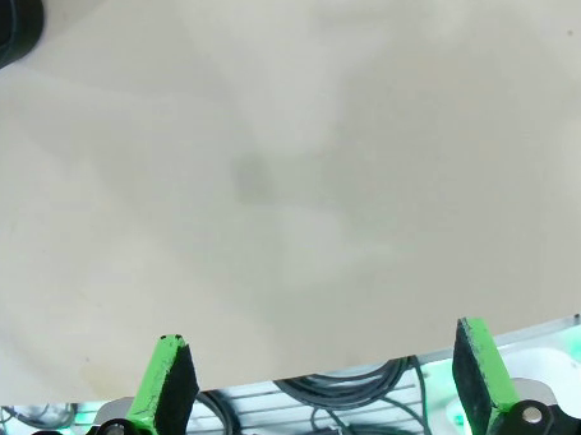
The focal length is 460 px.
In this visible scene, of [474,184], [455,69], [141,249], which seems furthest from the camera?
[141,249]

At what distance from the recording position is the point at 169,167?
271mm

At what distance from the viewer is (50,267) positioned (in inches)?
12.88

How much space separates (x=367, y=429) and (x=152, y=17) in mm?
522

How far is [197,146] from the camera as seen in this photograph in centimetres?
26.2

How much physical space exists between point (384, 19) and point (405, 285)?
0.157m

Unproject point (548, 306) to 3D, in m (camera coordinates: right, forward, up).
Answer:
(0.168, 0.265, -0.058)

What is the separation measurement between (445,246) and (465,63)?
0.351 feet

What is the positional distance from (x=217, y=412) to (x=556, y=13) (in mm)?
575

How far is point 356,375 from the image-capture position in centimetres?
50.8

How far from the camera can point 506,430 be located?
78mm

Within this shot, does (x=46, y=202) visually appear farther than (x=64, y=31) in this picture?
Yes

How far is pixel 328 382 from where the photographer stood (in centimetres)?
51.8

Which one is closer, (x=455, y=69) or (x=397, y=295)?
(x=455, y=69)

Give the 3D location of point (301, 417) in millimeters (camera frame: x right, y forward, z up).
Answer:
(13, 561, -259)

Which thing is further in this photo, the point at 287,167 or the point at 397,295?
the point at 397,295

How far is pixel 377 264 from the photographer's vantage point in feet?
0.901

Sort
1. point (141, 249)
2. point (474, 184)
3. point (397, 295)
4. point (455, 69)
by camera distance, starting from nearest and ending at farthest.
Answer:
point (455, 69) → point (474, 184) → point (397, 295) → point (141, 249)

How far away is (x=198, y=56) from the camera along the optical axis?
0.781 ft

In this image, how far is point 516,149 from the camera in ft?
0.747

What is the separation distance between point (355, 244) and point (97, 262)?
0.184 meters

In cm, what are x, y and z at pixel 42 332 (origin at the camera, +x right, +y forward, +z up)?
(-22.4, 36.6, -10.0)

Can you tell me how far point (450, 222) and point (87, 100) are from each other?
22.9 cm
